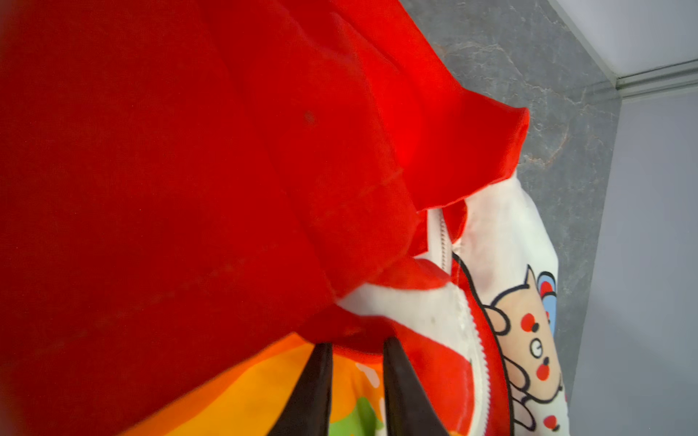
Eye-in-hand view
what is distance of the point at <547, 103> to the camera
About 11.1 in
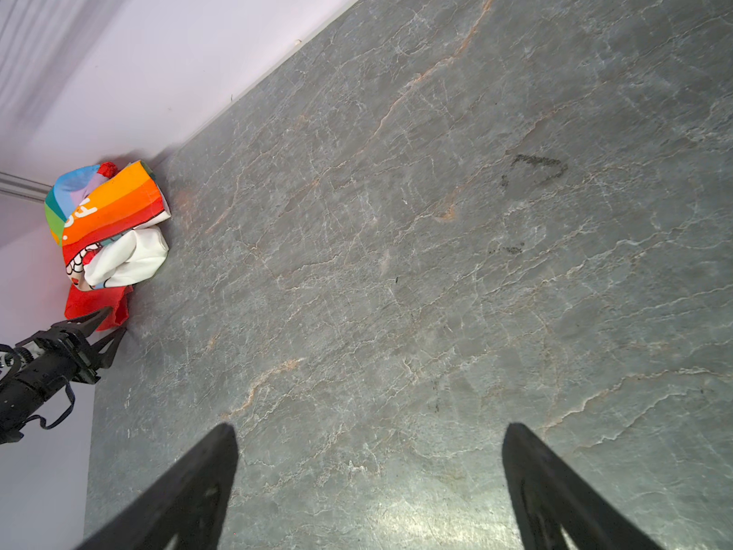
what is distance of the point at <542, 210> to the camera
About 9.6 in
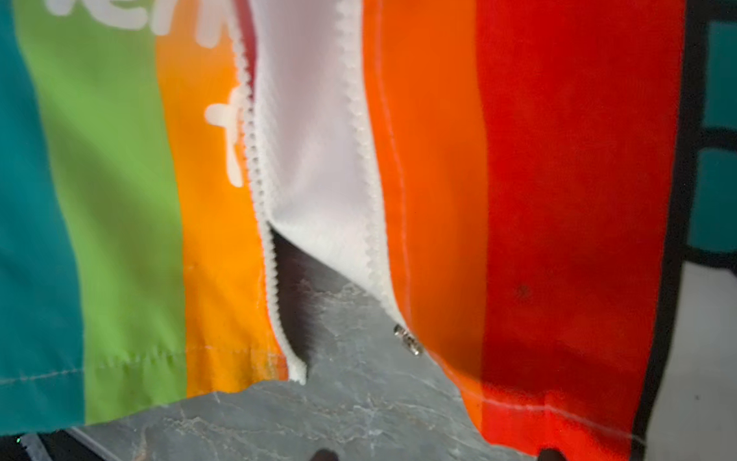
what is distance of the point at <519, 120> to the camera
About 3.2 in
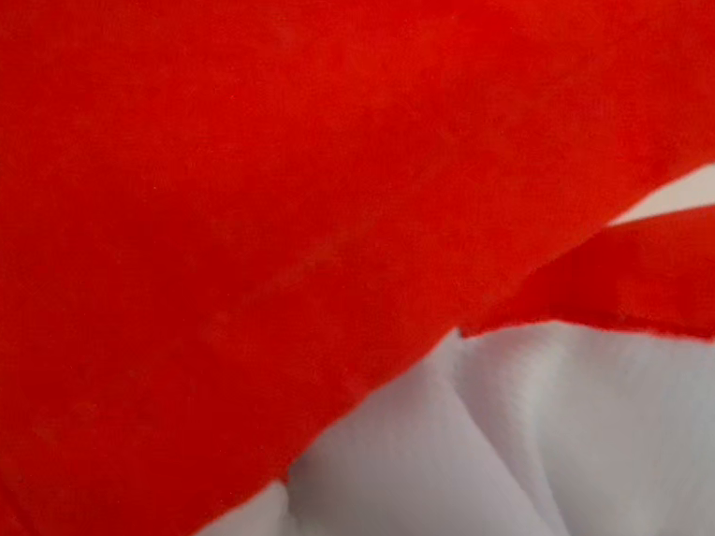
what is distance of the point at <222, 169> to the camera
About 3.4 in
